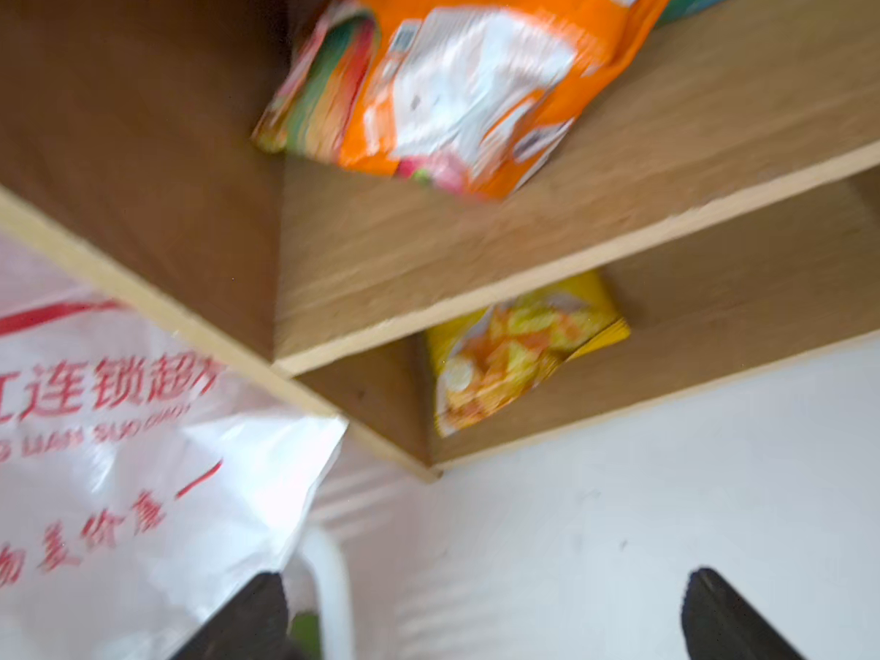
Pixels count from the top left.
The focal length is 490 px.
With two side-by-side cameras at this spot, which would have the bigger pixel offset between views: the yellow snack packet at 524,359 or the orange snack packet at 462,71? the orange snack packet
If this scene were split into depth-ordered layers for compositing, would the layer for the yellow snack packet at 524,359 sit above the layer for the orange snack packet at 462,71? no
